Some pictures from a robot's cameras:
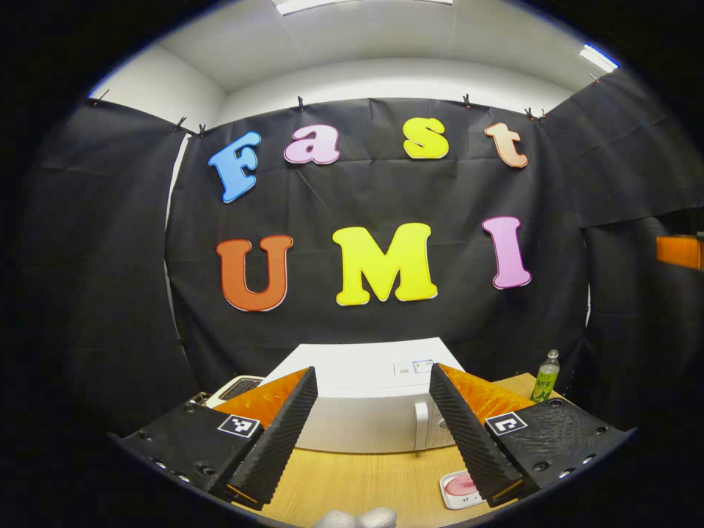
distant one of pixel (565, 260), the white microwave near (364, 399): pixel (565, 260)
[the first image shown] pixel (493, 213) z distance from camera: 716 mm
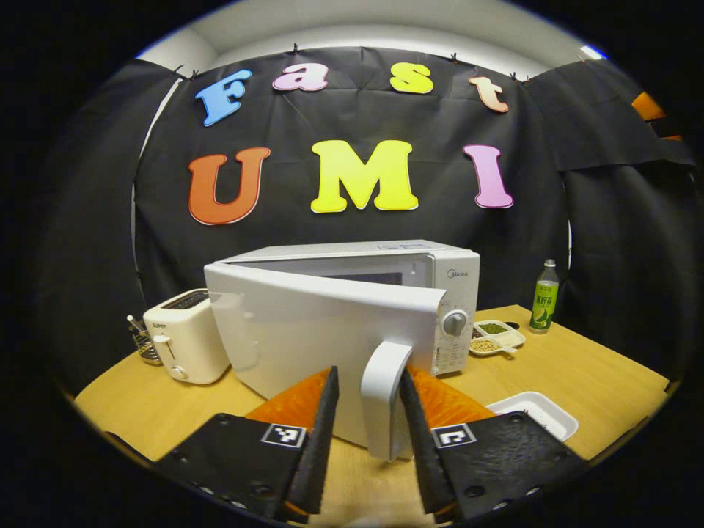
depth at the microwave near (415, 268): 302 mm
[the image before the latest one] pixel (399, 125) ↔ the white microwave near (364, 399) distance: 1022 mm
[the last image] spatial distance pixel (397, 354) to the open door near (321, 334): 62 mm
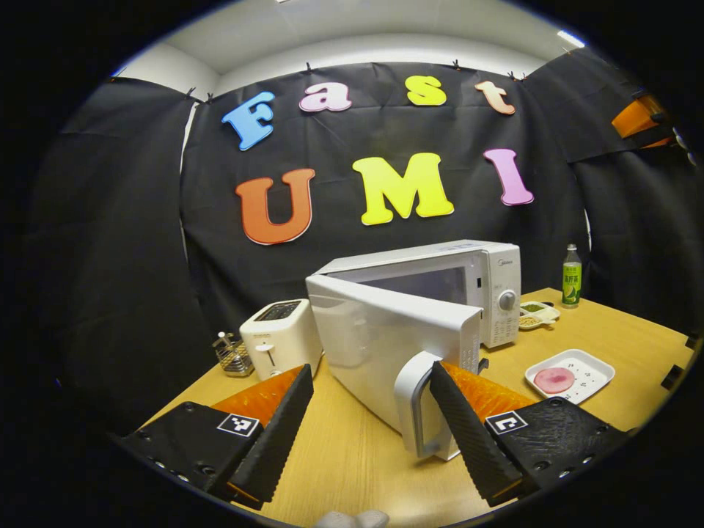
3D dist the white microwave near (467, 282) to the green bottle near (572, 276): 377 mm
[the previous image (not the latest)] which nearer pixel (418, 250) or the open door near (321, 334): the open door near (321, 334)
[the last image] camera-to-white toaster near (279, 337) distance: 394 mm
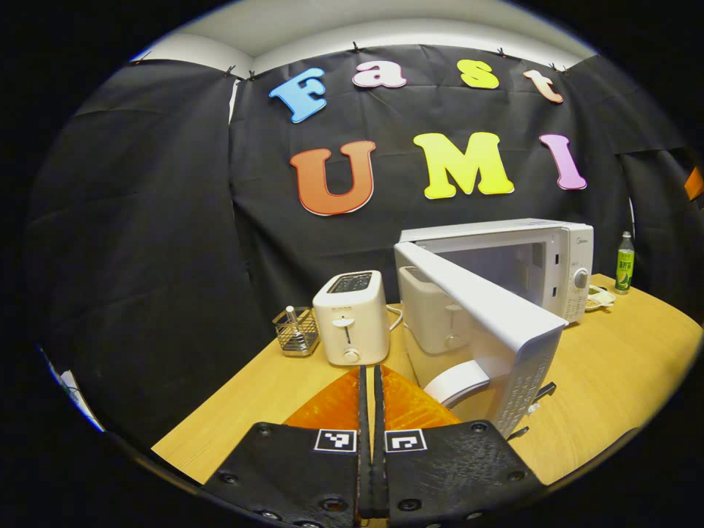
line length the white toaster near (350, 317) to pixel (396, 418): 308 mm
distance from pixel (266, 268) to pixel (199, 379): 538 mm
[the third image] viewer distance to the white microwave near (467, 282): 387 mm
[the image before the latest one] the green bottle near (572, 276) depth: 419 mm
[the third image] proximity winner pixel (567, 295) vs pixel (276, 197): pixel (567, 295)
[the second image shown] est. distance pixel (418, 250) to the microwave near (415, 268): 30 mm
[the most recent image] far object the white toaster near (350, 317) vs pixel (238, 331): pixel (238, 331)
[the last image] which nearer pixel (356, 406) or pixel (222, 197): pixel (356, 406)
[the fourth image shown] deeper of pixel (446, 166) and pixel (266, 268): pixel (266, 268)
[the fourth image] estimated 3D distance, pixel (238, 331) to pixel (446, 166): 992 mm
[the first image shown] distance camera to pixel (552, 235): 652 mm
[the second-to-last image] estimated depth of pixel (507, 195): 717 mm
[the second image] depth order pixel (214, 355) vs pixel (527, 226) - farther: pixel (527, 226)
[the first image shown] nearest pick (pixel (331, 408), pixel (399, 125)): pixel (331, 408)
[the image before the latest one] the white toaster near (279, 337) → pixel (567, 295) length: 728 mm
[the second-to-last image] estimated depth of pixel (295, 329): 414 mm
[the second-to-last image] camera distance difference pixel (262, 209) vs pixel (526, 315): 306 mm
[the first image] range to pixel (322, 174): 797 mm
